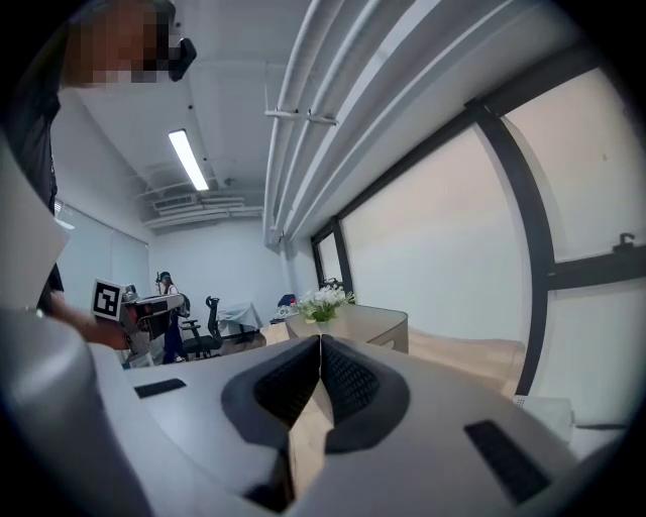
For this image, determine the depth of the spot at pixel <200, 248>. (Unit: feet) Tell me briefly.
Maybe 8.8 feet.

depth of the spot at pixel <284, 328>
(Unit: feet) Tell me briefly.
3.5 feet or so.

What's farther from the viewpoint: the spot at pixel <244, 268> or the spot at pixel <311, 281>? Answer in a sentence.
The spot at pixel <244, 268>, it's more distant.

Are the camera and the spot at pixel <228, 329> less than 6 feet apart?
no

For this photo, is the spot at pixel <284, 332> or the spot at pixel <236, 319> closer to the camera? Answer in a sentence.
The spot at pixel <284, 332> is closer.

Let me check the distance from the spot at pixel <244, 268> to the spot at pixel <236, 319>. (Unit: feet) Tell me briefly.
Around 3.5 feet, point to point.

